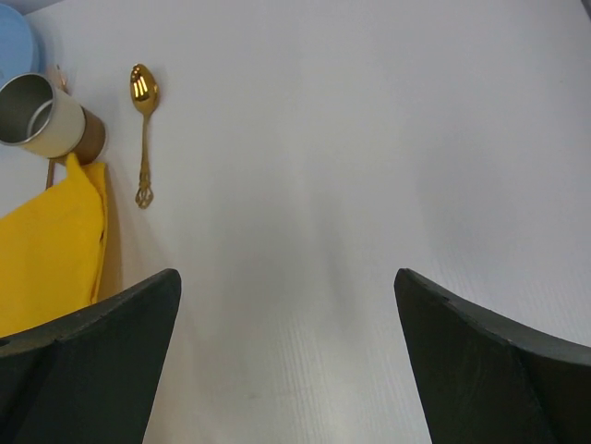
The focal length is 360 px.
If someone blew on the cup from the side facing away from the middle of the photo, which way would it drift in the image, left or right? right
From the camera's perspective, if the gripper moves sideways to knock the cup aside, is the gripper side farthest from the cup its right or left? right
